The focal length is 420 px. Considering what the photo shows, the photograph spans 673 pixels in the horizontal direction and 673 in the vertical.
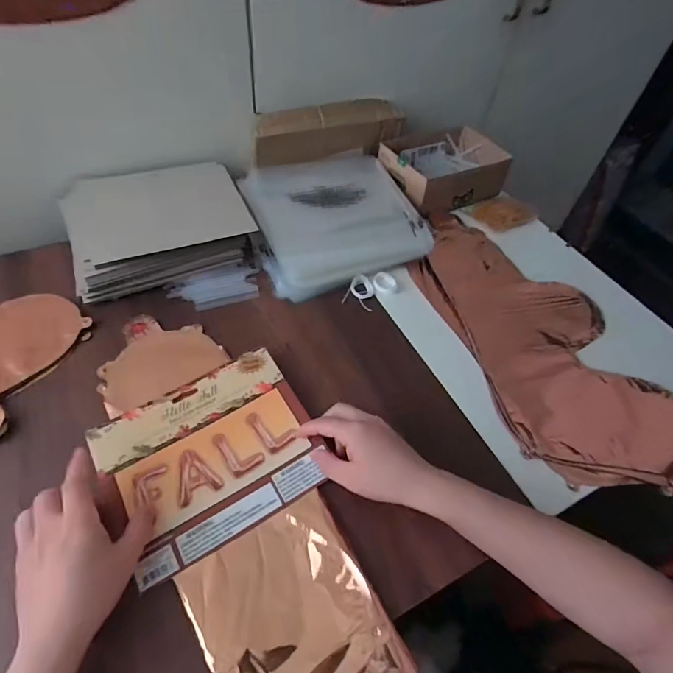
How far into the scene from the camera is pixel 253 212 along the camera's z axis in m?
0.566

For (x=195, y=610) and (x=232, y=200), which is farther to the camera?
(x=232, y=200)

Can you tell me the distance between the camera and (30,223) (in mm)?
777

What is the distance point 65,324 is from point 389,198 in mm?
453

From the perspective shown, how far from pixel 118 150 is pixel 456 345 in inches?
30.80

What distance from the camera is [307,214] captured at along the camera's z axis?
586 mm

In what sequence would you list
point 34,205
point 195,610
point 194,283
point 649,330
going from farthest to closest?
1. point 34,205
2. point 649,330
3. point 194,283
4. point 195,610

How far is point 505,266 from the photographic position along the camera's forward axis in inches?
23.70

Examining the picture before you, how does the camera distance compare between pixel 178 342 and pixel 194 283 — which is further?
pixel 194 283

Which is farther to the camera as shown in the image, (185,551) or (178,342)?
(178,342)

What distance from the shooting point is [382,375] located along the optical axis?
480 mm

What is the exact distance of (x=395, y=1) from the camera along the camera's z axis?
0.587 m

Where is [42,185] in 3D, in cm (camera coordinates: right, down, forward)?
(-54.5, -27.9, 77.7)

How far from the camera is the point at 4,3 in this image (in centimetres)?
43.0

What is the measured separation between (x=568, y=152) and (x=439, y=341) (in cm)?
60.4

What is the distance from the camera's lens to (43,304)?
493mm

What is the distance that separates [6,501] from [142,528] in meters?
0.129

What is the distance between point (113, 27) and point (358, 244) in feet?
2.013

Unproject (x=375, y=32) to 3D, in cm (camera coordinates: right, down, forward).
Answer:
(7.0, -54.1, 74.6)

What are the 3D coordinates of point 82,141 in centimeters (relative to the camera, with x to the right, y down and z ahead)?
(-49.1, -37.6, 80.9)

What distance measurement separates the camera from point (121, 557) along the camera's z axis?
32.0 centimetres

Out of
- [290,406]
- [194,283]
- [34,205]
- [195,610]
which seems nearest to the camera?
[195,610]

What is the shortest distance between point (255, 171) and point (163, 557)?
0.513m
